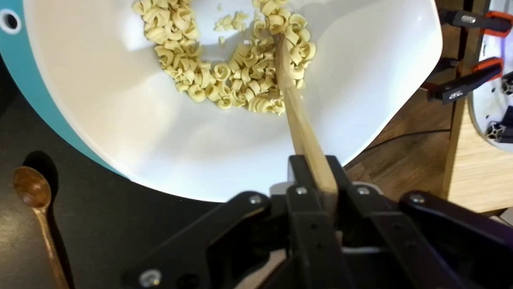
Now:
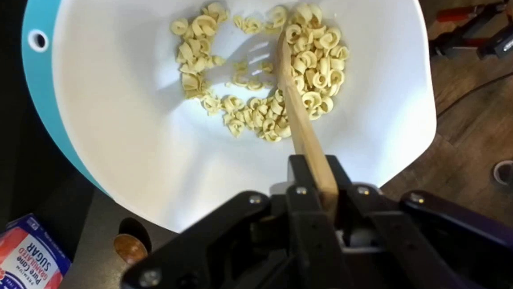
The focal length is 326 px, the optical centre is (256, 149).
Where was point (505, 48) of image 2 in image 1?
[450, 97]
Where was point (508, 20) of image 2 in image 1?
[456, 75]
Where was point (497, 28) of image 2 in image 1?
[445, 79]
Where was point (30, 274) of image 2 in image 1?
out of view
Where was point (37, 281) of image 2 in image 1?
out of view
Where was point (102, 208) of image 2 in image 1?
[10, 131]
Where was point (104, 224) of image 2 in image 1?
[7, 150]
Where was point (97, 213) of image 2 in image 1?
[2, 136]
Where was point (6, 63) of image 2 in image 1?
out of view
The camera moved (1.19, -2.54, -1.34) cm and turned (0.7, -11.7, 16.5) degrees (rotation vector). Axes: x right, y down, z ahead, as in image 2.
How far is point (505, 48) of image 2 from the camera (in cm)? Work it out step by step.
In image 1: (450, 97)
Lens distortion: small
Without the rotation = (450, 97) rotated by (-0.7, 11.7, -16.5) degrees = (525, 22)
Shift in y = 22 − 48 = -26 px
Pixels from centre = 22 − 149 = -127 px
Depth = (focal length × move down − pixels from centre × move ahead) ÷ shift = (326 × (-2.54) − (-127) × (-1.34)) ÷ (-26) = (-828.04 − 170.18) ÷ (-26) = -998.22 ÷ (-26) = 38.4 cm
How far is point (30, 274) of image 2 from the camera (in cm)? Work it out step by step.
In image 1: out of view, so can't triangulate
Depth ≈ 40.1 cm
